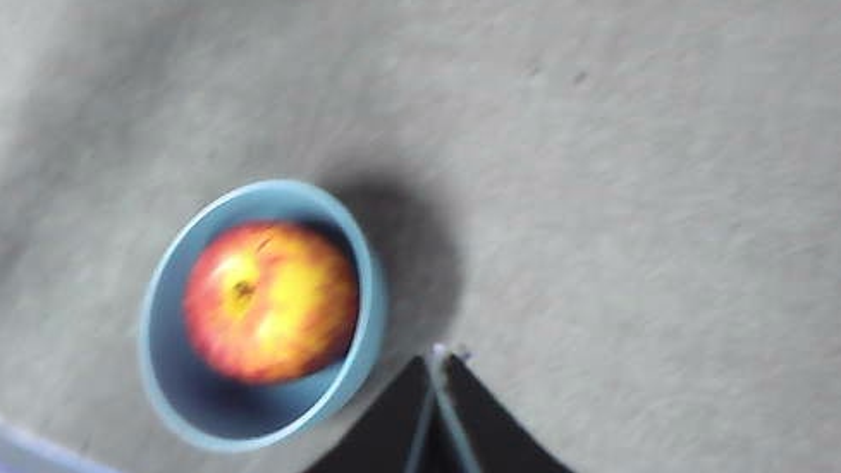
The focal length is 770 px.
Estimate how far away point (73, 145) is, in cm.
50.8
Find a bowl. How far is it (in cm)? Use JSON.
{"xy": [215, 411], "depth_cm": 35.6}
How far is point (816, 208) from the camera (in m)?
0.321
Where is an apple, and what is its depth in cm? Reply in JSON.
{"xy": [270, 294], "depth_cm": 33.7}
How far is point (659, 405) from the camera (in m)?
0.323
